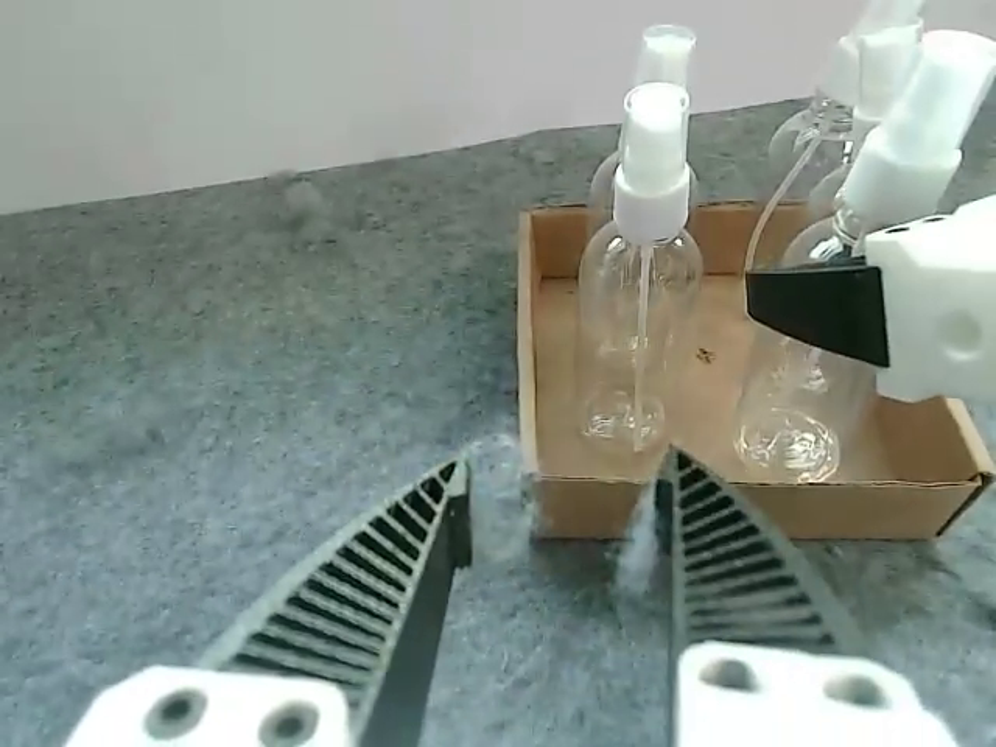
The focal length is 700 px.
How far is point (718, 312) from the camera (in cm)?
33.9
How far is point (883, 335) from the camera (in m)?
0.166
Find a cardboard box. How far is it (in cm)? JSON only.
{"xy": [918, 466], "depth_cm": 26.3}
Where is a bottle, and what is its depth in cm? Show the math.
Pixel: (641, 263)
Opposite edges: (584, 253), (699, 280)
Size in the image = sqrt((699 - 584)^2 + (280 - 253)^2) = 118 px
Actual size: about 3.9 cm
Depth = focal length * actual size / size in the image = 700 * 3.9 / 118 = 23.1 cm
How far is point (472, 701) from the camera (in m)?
0.226
